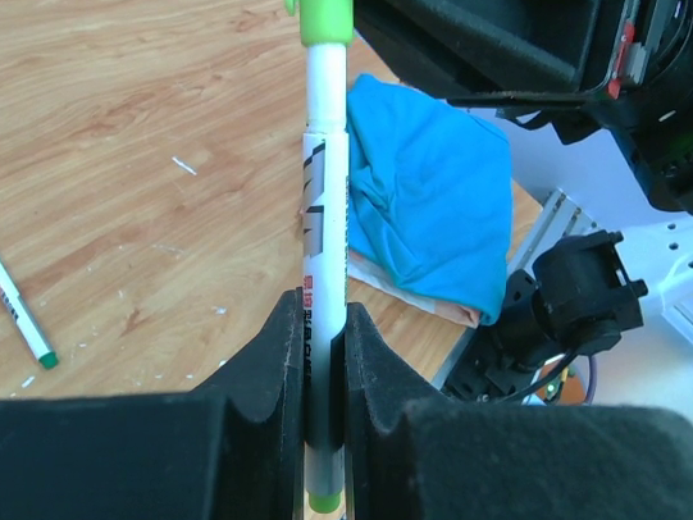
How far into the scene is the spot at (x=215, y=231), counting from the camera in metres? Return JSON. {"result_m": 0.427}
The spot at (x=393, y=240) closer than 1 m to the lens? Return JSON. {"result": true}
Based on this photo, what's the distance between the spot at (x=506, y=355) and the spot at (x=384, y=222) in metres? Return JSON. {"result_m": 0.174}
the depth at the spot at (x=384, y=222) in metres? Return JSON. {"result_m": 0.460}
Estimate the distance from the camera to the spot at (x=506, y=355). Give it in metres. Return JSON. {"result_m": 0.485}
